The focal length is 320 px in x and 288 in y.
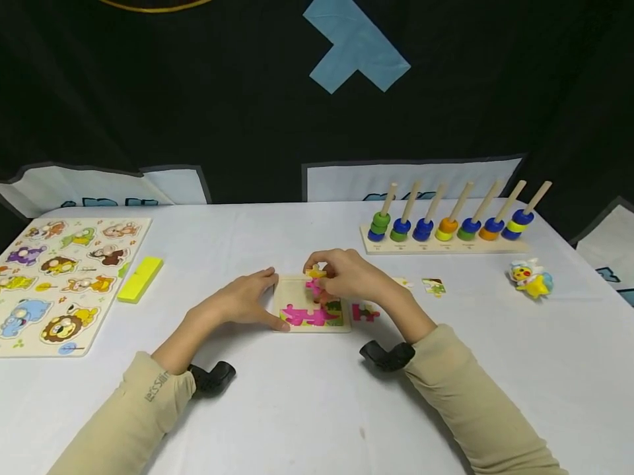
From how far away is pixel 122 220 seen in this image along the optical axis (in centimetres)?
58.8

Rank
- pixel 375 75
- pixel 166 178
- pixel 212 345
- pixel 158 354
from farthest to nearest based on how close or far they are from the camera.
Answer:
pixel 166 178 → pixel 375 75 → pixel 212 345 → pixel 158 354

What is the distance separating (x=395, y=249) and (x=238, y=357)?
0.326 metres

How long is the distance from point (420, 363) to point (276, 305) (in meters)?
0.218

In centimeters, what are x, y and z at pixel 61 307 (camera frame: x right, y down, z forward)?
(-37.0, 11.4, 44.1)

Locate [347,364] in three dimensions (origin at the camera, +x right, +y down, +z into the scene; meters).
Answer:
(0.039, 0.182, 0.416)

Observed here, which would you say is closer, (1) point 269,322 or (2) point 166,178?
(1) point 269,322

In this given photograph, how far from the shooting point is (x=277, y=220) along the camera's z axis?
0.613 metres

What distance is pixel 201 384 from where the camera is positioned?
13.63 inches

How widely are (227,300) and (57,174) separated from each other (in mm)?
467

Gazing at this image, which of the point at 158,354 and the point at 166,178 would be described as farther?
the point at 166,178

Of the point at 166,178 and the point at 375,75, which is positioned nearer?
the point at 375,75

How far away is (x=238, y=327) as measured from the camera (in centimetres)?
44.4

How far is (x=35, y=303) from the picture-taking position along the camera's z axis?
1.450ft

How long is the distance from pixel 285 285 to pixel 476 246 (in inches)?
13.73

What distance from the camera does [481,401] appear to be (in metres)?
0.310

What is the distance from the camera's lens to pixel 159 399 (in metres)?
0.301

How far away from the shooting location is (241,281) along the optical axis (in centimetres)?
41.6

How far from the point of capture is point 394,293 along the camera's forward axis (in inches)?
14.45

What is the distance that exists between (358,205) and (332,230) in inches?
4.02

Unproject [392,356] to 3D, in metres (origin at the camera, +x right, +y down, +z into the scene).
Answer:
(0.085, 0.150, 0.371)

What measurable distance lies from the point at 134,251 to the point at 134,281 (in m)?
0.077

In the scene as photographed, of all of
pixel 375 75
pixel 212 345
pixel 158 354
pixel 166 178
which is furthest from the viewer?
pixel 166 178
